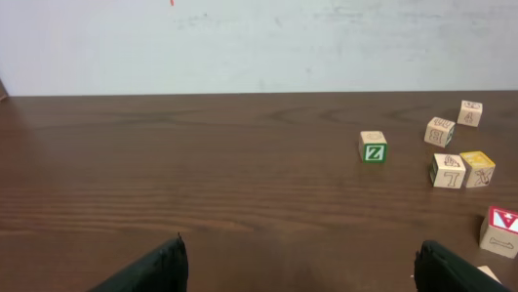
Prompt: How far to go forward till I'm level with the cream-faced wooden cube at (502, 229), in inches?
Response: 5.8 inches forward.

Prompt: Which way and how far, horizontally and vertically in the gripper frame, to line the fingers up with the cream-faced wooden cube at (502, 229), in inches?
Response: The gripper should go 7.0 inches to the right and 4.7 inches down.

